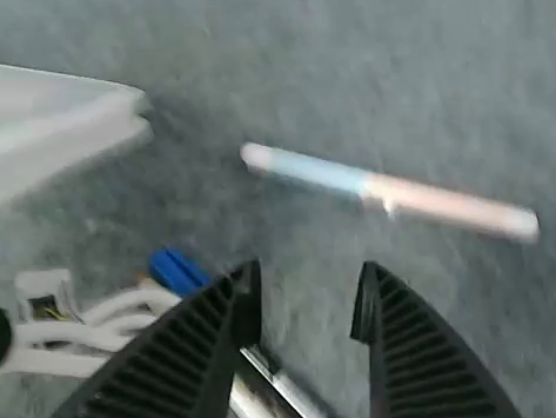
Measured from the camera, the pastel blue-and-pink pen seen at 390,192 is 259 mm away.
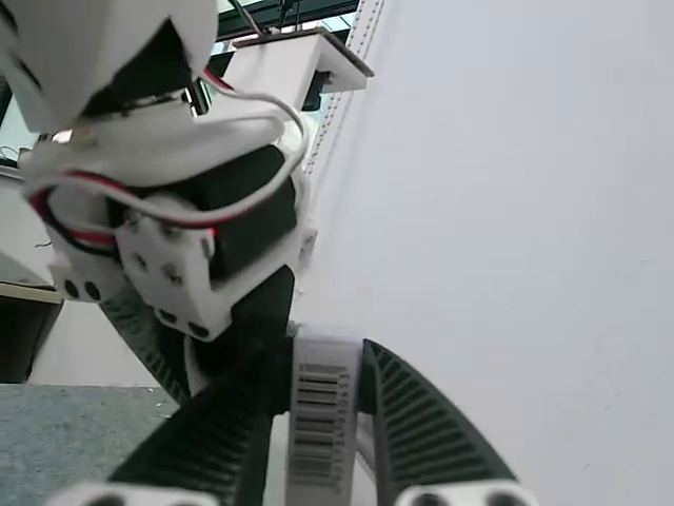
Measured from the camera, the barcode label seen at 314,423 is 117 mm away.
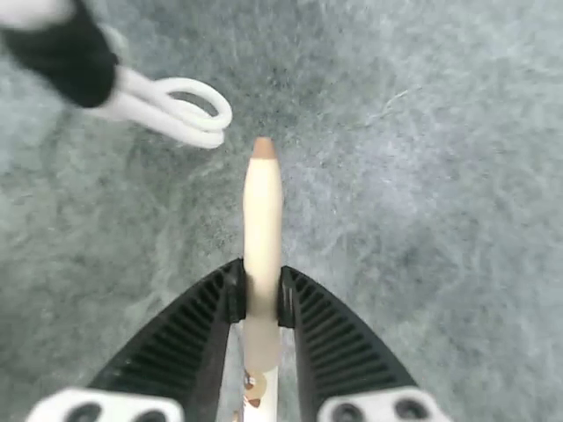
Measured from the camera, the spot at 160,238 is 207 mm away.
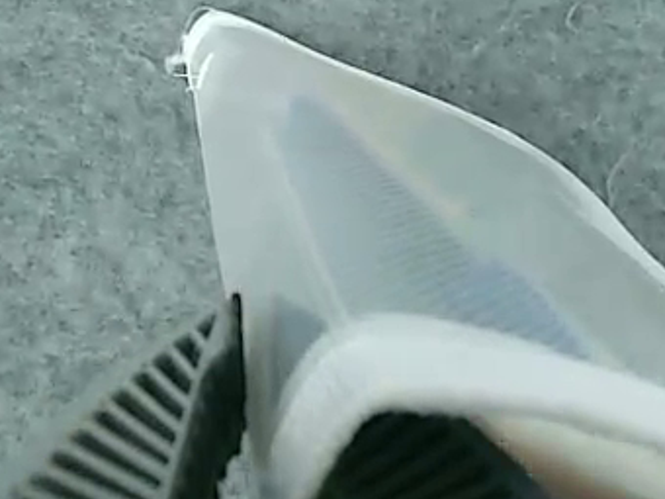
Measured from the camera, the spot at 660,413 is 119 mm away.
